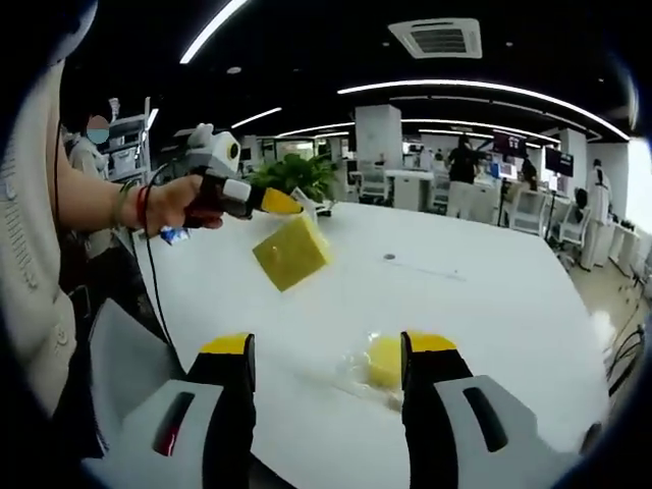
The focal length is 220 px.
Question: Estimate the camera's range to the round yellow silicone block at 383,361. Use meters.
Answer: 0.269 meters.

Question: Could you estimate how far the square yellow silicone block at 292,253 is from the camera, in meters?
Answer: 0.264 meters.

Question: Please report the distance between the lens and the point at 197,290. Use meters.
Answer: 0.514 meters.

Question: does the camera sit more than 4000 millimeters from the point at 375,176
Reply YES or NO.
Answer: NO.

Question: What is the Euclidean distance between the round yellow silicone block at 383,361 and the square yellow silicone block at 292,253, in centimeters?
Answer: 20.1 centimeters.

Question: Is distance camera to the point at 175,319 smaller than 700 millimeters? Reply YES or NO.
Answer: YES.

